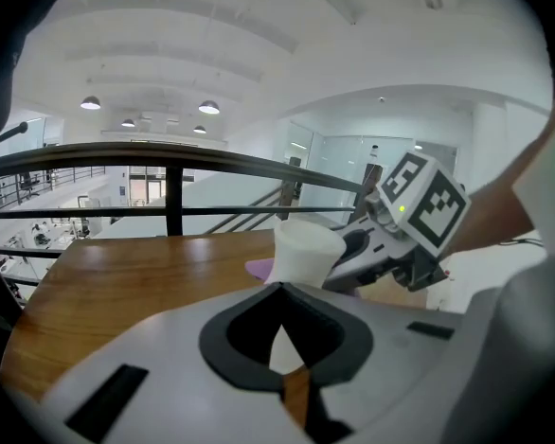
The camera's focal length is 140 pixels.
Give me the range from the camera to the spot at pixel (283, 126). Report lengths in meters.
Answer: approximately 2.99 m
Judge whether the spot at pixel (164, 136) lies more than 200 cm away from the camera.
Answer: yes
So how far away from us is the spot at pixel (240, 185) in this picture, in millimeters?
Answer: approximately 2050 mm
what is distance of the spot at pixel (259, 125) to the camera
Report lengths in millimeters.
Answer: approximately 3327 mm
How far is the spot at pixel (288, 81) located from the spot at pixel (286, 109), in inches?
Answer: approximately 25 in
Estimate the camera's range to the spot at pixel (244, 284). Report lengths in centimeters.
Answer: approximately 31 cm
